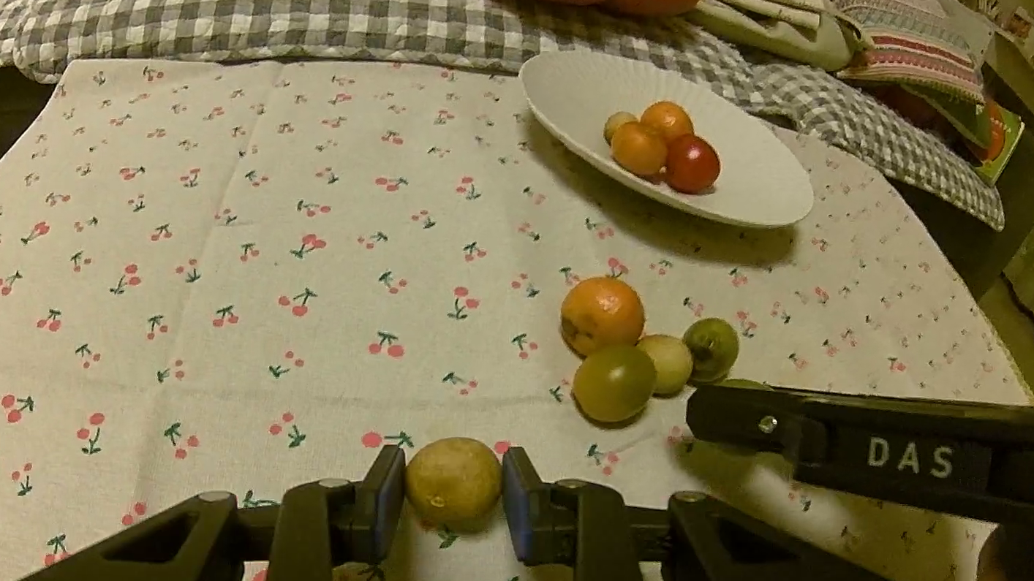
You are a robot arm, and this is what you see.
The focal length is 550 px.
Q: If every pixel's y is replaced by the image height minus y, which side of the green fruit at pixel (613, 382) does the pale fruit at pixel (455, 474) land on, right or left?
A: Left
Q: If this photo were printed on thin paper and held up to a light, would the green fruit at pixel (613, 382) look to the left or right of the pale fruit at pixel (455, 474) when seen from the back?
A: Left
